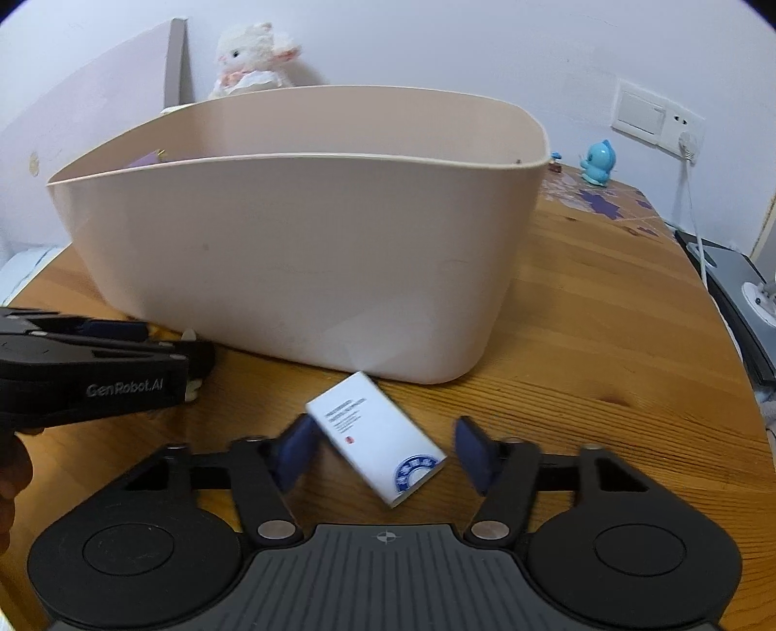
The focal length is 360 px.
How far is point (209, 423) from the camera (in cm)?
16.5
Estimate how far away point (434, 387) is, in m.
0.19
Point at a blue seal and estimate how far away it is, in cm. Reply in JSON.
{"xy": [413, 463], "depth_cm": 14.4}
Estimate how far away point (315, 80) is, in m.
0.50
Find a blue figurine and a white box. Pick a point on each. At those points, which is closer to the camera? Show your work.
Blue figurine: at (602, 156), depth ~ 40.1 cm
White box: at (381, 443), depth ~ 14.9 cm
Compare the depths: 14.9 < 40.1
Closer to the camera: white box
